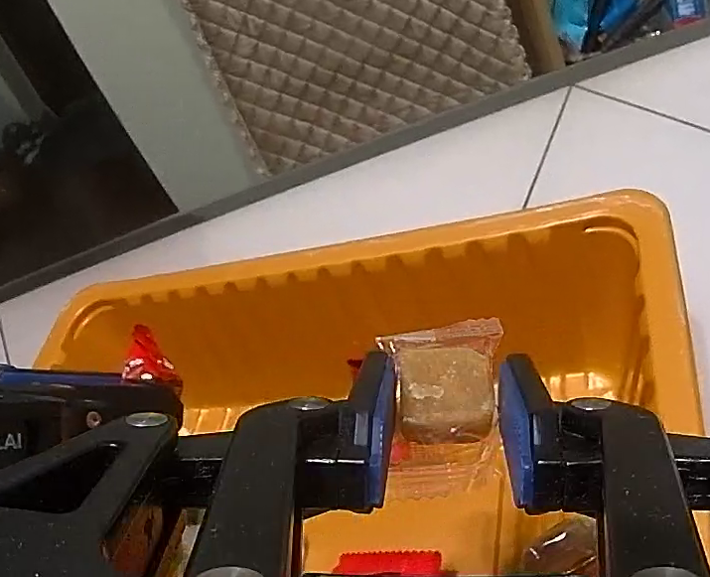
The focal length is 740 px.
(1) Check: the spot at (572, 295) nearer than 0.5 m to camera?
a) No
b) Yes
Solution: b) Yes
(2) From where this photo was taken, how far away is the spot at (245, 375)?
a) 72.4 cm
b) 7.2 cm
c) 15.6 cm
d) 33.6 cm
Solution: d) 33.6 cm
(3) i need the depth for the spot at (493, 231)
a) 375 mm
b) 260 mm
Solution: b) 260 mm
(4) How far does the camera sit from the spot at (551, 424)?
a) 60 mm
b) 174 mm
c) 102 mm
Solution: c) 102 mm
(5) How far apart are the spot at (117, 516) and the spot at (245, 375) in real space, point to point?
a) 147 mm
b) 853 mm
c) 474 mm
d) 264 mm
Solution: d) 264 mm
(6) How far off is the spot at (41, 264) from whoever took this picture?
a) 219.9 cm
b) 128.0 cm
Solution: a) 219.9 cm
